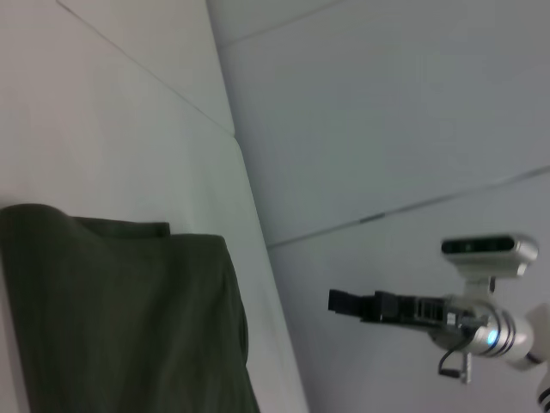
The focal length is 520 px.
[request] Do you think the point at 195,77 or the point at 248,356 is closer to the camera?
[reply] The point at 248,356
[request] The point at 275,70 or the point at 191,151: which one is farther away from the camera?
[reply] The point at 275,70
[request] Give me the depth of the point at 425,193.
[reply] Approx. 32.2 inches
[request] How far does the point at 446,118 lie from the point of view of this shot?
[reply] Approx. 32.1 inches
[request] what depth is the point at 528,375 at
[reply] Approx. 30.0 inches
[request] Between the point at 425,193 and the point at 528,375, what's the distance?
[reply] Approx. 11.8 inches
